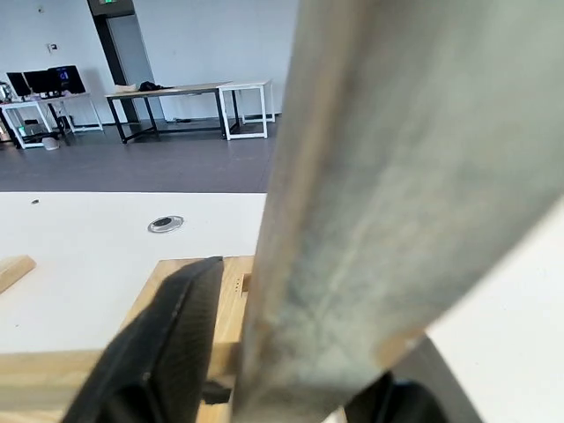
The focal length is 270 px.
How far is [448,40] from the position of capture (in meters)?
0.032

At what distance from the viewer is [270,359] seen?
0.199ft

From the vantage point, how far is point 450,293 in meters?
0.050

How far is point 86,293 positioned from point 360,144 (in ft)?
1.100

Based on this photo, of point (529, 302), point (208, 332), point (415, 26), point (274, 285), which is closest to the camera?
point (415, 26)

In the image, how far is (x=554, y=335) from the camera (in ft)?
0.651

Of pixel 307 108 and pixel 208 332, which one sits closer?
pixel 307 108

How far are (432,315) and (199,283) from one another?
0.058 meters

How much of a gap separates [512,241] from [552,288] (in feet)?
0.913

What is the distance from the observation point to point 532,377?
179 millimetres

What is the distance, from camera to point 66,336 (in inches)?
9.52

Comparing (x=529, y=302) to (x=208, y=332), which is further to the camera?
(x=529, y=302)

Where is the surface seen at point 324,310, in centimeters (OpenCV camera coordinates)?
(0.9, 1.6, 5.3)

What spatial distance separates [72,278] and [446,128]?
0.381m

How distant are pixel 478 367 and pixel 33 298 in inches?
16.60

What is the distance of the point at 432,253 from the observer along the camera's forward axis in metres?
0.045

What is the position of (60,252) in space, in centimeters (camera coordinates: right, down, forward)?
(-29.0, 3.1, 35.2)

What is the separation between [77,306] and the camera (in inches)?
10.63

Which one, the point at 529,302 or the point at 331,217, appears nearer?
the point at 331,217

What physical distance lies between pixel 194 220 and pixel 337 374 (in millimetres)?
348

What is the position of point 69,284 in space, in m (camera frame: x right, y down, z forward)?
(-0.236, 0.062, 0.298)

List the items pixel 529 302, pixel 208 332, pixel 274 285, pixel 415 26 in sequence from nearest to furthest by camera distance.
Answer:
pixel 415 26 → pixel 274 285 → pixel 208 332 → pixel 529 302

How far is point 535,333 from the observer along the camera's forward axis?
0.202 m
